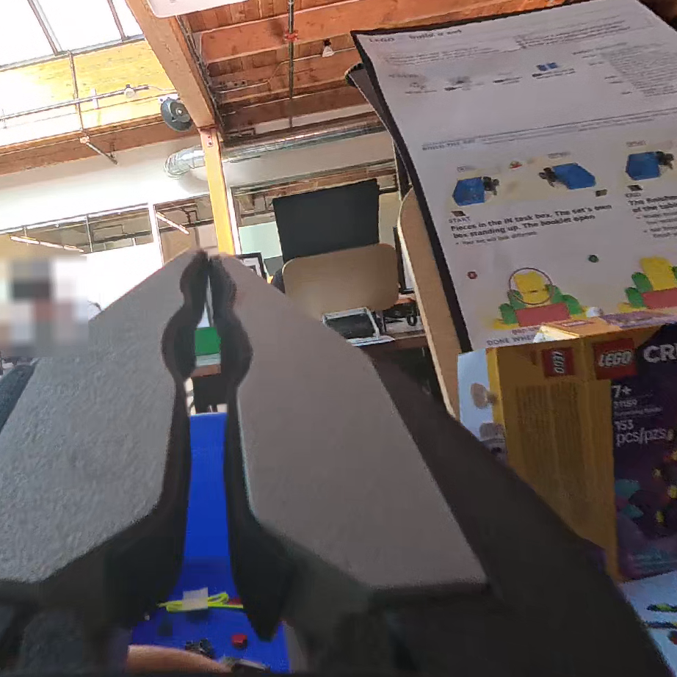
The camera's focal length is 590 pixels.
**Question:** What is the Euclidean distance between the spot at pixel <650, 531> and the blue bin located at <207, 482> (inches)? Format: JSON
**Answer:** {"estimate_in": 10.3}

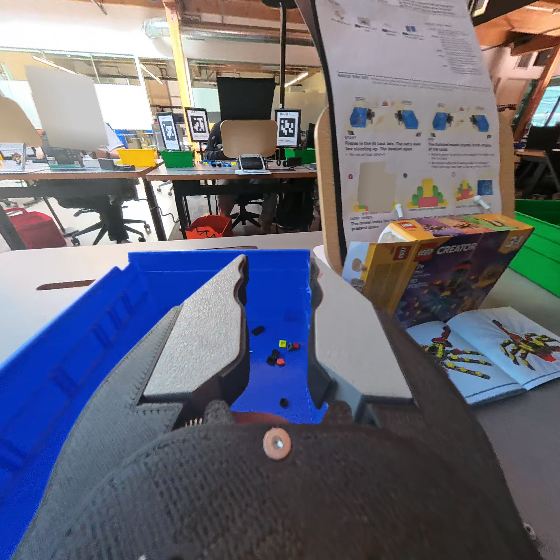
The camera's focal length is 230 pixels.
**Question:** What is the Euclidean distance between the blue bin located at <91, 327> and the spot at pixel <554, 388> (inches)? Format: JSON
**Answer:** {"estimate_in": 18.1}

